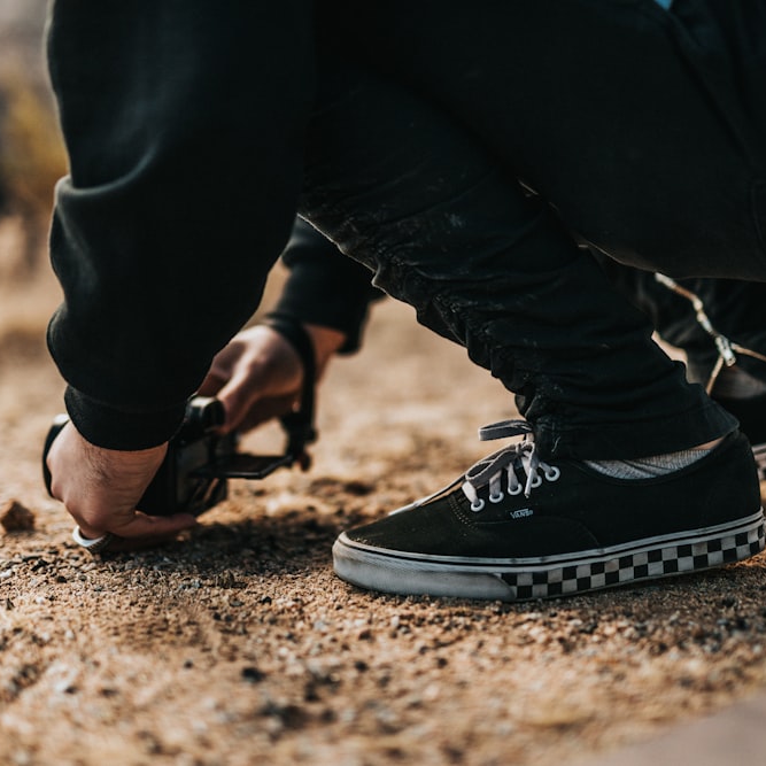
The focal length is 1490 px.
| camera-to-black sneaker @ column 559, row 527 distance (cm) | 96.6 |
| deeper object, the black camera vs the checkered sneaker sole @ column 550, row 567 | black camera |
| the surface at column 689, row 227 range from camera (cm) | 93.5 |
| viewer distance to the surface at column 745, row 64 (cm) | 89.1 |
